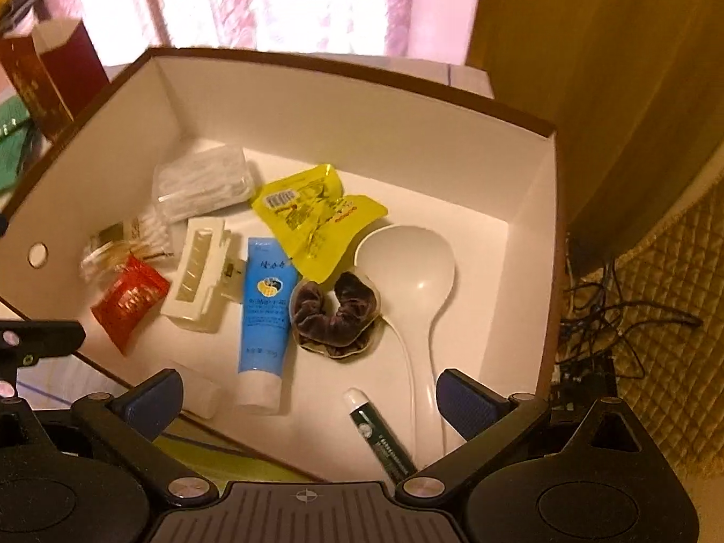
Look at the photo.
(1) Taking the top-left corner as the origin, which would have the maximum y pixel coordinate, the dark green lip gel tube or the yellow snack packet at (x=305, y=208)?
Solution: the dark green lip gel tube
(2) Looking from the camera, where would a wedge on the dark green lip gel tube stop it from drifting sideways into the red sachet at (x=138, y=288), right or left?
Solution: left
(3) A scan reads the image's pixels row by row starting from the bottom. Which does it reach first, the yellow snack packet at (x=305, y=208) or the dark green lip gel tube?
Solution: the dark green lip gel tube
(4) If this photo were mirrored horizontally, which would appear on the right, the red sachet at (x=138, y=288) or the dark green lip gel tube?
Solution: the red sachet
